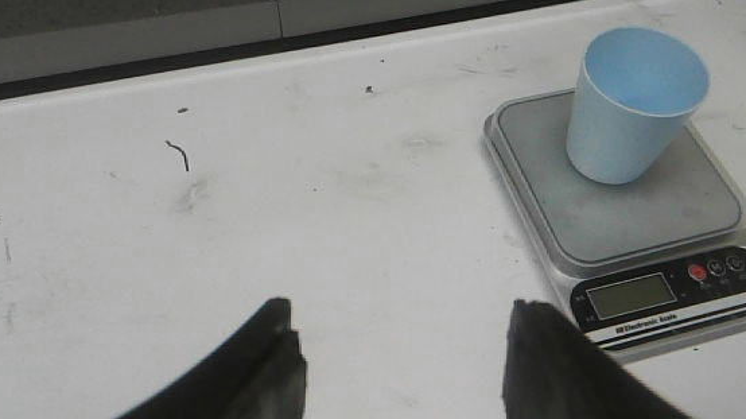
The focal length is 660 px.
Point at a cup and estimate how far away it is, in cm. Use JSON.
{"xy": [644, 82], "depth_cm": 43.3}
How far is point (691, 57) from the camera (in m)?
0.404
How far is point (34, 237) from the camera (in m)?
0.440
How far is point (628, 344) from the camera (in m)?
0.400
